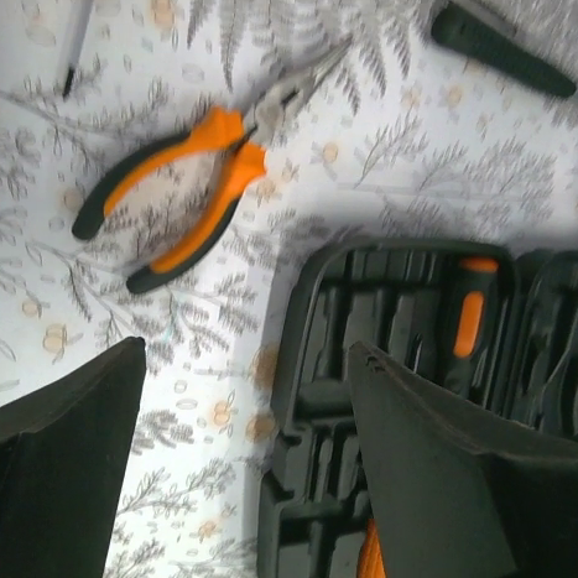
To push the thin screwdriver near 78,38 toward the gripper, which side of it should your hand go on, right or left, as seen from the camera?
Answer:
left
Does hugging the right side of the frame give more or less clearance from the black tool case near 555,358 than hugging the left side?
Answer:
less
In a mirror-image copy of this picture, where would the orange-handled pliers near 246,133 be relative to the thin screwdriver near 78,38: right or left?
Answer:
left
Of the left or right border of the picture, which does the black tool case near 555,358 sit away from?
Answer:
left
